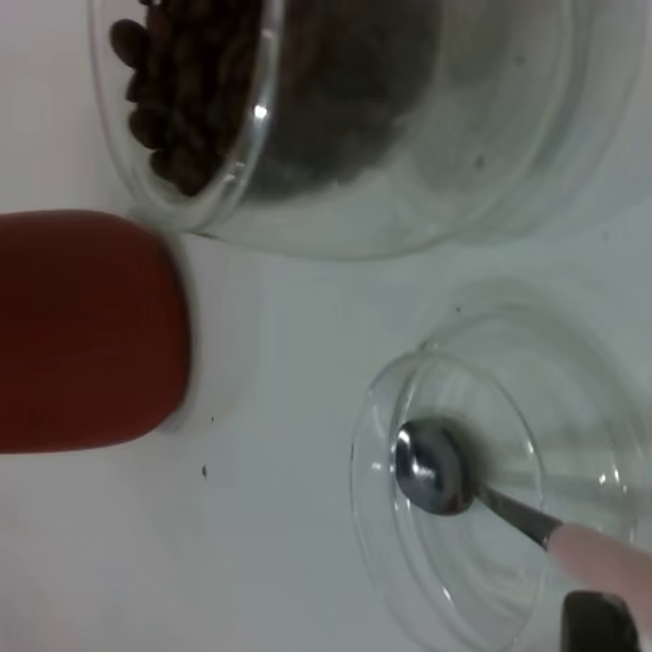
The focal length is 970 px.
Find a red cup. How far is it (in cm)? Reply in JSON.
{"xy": [60, 330], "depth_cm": 34.4}
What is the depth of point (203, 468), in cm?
38.8
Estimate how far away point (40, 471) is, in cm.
55.9
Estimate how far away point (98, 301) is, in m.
0.35
